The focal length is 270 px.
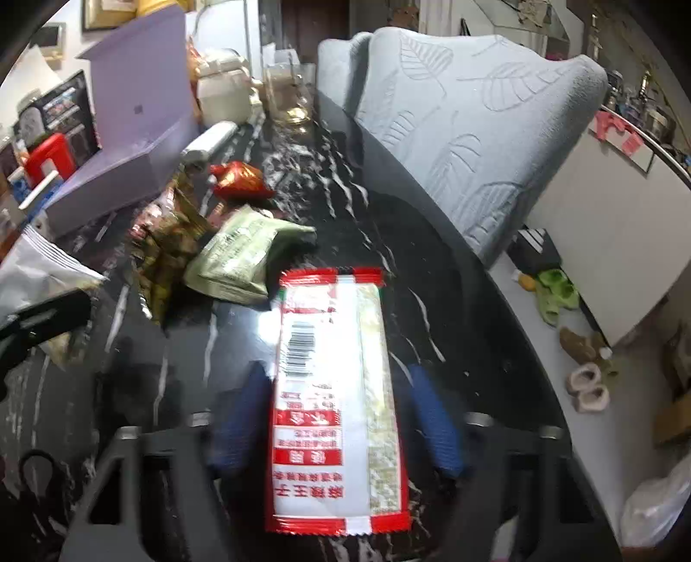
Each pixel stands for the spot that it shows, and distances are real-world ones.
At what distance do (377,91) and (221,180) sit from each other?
0.36 m

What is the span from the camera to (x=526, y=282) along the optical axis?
1.09 metres

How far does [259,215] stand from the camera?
170mm

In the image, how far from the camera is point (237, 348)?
132 mm

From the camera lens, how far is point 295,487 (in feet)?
0.25

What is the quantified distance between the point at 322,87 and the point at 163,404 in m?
0.92

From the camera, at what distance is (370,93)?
0.38 metres

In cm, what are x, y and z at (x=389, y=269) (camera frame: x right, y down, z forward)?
(3.2, -1.6, 16.6)

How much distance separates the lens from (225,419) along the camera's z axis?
0.240ft

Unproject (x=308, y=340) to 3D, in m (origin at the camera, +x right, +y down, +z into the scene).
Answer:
(-0.014, 0.021, 0.120)

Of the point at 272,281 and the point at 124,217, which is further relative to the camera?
the point at 124,217

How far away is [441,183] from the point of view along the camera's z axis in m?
0.27

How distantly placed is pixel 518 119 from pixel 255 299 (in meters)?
0.26

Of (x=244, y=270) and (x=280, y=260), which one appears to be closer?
(x=244, y=270)

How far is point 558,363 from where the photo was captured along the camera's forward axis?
845 millimetres

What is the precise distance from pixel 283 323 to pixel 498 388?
0.384 feet

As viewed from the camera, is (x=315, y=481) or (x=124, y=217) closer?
(x=315, y=481)
